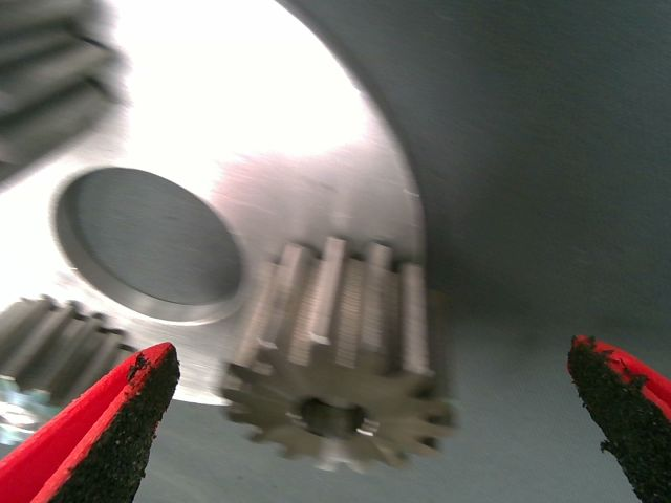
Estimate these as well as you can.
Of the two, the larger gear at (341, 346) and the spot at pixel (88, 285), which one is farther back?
the spot at pixel (88, 285)

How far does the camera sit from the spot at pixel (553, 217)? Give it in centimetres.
9.0 centimetres

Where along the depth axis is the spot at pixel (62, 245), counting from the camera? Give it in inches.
4.2 inches

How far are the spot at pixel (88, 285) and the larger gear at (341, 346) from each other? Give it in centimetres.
8.3 centimetres

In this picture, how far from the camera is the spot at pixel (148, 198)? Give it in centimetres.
10.1 centimetres

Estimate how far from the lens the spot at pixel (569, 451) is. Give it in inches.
5.6 inches

